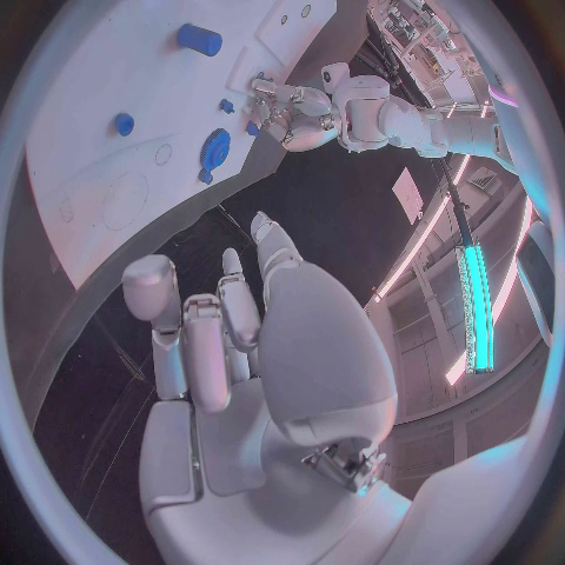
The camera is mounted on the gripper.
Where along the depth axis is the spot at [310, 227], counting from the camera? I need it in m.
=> It's 1.043 metres away.
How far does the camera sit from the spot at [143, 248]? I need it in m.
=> Depth: 0.209 metres.
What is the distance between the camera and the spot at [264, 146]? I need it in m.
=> The depth is 0.412 metres.
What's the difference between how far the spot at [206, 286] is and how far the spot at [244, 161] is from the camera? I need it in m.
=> About 0.439 metres further away.
